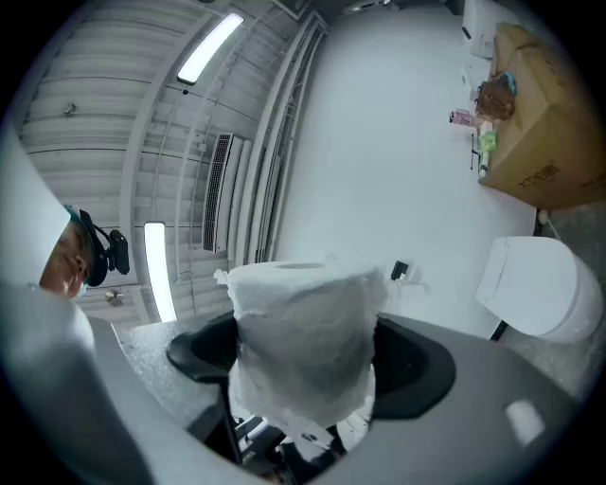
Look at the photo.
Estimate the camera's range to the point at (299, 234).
180.5 cm
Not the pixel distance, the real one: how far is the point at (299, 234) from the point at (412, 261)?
126.0 cm
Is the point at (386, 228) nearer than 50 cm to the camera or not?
no
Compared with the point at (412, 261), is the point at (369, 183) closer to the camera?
no
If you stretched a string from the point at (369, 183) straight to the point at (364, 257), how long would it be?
69.0 cm
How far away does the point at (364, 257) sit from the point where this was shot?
126.8 cm
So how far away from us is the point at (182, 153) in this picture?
116.4 cm
